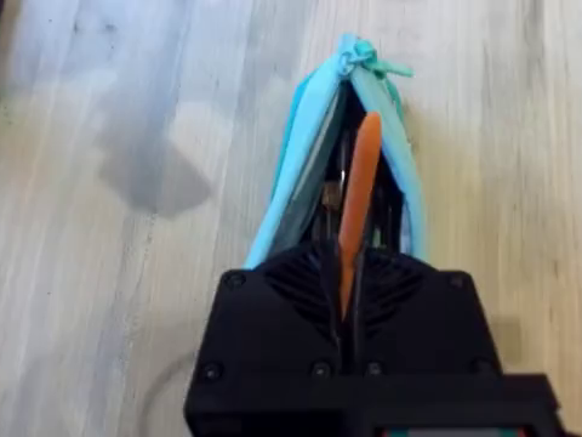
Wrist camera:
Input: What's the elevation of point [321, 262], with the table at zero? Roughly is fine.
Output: 6 inches
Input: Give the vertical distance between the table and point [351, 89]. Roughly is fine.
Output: 4 inches
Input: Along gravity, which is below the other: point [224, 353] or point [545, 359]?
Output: point [545, 359]
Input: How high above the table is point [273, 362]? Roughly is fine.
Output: 8 inches
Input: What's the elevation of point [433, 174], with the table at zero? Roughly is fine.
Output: 0 inches
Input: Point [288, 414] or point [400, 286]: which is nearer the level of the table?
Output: point [400, 286]
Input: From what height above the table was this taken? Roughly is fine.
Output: 12 inches
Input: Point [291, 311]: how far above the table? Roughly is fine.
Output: 7 inches
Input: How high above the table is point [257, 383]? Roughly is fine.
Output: 8 inches
